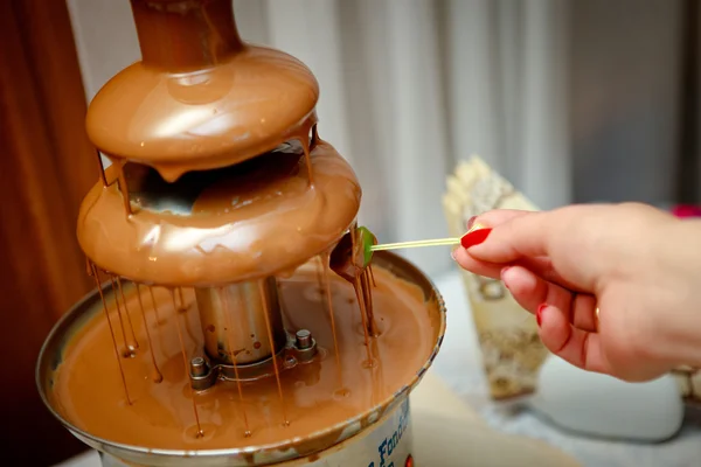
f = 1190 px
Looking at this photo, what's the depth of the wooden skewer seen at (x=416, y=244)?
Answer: 0.54 m
